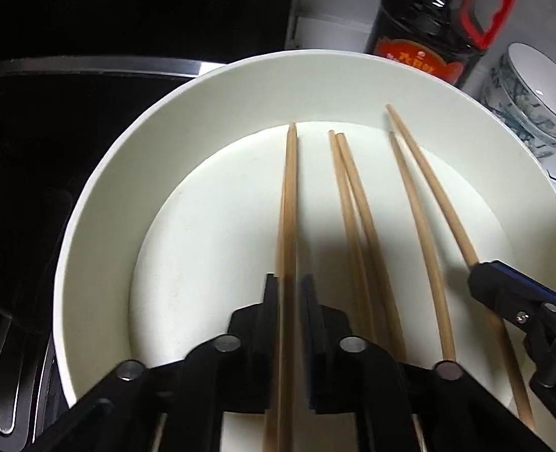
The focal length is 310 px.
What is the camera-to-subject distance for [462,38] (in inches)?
6.88

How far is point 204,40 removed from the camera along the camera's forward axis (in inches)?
9.46

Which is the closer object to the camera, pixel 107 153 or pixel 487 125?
pixel 107 153

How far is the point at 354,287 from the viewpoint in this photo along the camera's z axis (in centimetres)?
16.9

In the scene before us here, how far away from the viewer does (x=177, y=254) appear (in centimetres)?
16.7

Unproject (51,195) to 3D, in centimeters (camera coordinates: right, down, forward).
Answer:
(-17.5, -2.0, 19.5)

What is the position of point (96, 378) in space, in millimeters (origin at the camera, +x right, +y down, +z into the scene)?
(-74, 63, 102)

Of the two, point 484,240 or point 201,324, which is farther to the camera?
point 484,240

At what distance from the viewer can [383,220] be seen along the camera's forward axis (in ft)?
0.622

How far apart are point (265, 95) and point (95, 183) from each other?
0.116 metres

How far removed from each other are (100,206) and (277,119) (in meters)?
0.129

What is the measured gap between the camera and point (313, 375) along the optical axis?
0.076 m

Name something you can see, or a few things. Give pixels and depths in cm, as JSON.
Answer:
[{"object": "white round plate", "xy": [110, 170], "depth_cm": 12.6}, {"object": "chopstick", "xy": [290, 196], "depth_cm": 18.6}]

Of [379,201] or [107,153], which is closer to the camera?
[107,153]

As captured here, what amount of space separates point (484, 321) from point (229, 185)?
0.617 feet

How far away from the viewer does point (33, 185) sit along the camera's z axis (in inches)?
7.84

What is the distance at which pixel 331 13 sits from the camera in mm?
273

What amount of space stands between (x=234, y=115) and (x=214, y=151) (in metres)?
0.027
